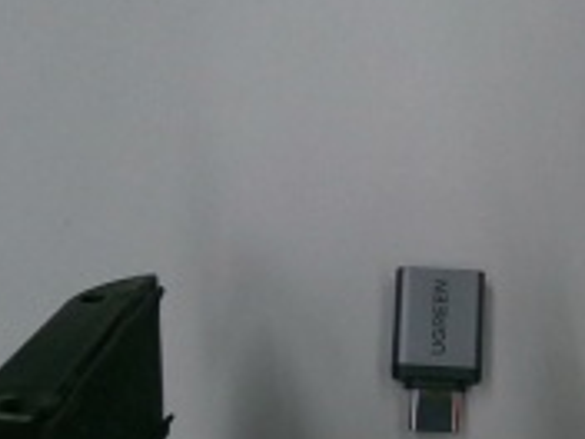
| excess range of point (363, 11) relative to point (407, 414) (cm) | 2.1 |
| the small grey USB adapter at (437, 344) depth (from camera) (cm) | 11.5 |
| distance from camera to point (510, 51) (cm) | 13.4 |
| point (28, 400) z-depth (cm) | 6.6 |
